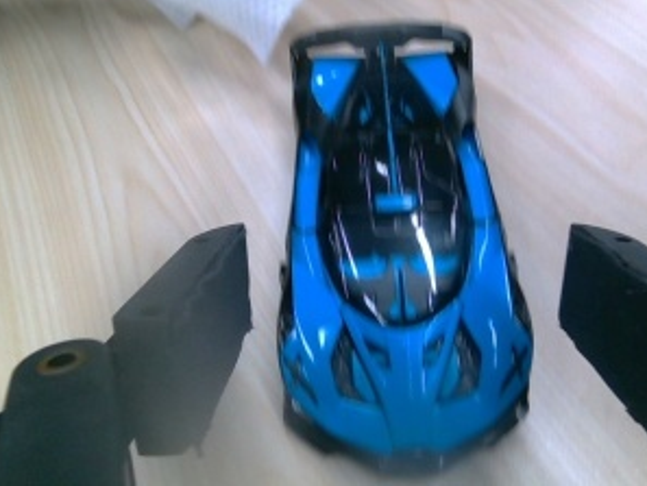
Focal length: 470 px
The width across the blue toy car works out to 6.1 cm.
From where the picture was taken, the blue toy car is about 12.2 cm away.
